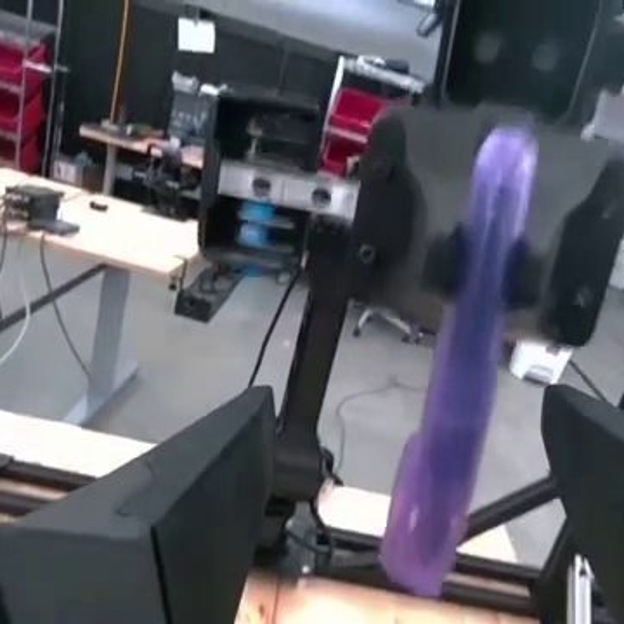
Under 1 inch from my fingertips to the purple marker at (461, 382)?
yes
